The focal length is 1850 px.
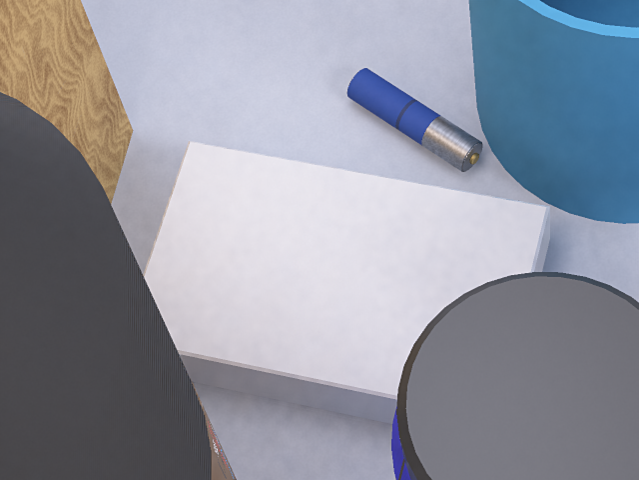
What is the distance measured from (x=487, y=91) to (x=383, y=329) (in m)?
0.07

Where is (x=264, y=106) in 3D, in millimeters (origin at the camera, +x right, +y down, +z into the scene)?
(-17, -41, 564)

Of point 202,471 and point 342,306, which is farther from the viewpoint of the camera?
point 342,306

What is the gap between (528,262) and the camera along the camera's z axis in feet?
1.66

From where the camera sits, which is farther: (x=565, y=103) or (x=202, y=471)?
(x=565, y=103)

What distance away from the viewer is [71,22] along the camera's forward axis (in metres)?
0.50

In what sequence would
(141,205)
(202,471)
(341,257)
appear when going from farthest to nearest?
1. (141,205)
2. (341,257)
3. (202,471)

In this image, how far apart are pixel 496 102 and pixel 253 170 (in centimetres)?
7.2

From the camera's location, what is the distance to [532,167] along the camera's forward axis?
1.725 ft

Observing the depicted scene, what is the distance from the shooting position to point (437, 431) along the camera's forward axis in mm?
349

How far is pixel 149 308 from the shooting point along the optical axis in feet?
0.98

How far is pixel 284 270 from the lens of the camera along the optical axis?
51.4 centimetres

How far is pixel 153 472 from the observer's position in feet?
0.99

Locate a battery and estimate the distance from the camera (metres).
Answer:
(414,119), 0.544 metres

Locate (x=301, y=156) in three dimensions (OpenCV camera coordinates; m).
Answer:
(-0.006, -0.025, 0.555)

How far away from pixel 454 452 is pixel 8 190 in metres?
0.12

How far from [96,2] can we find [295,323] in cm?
14.4

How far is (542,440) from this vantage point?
0.35 m
